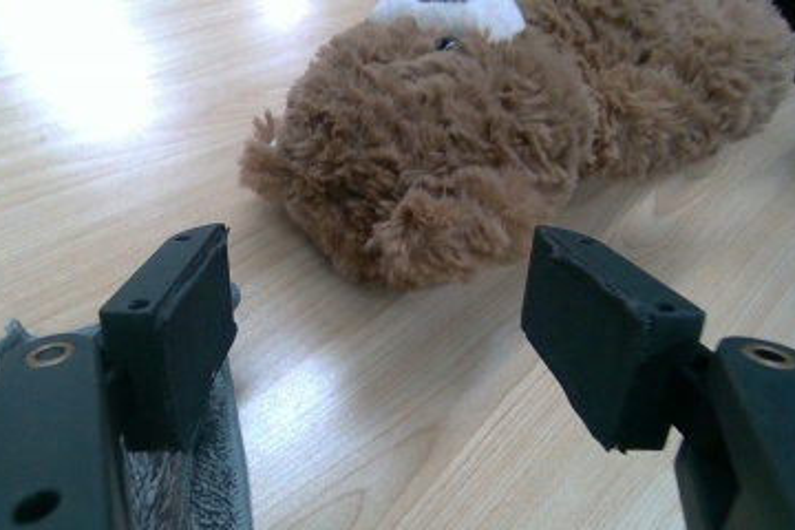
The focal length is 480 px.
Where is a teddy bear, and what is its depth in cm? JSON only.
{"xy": [453, 175], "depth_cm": 16.5}
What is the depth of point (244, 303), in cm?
22.6
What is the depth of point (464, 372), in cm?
21.6
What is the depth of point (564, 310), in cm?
9.1
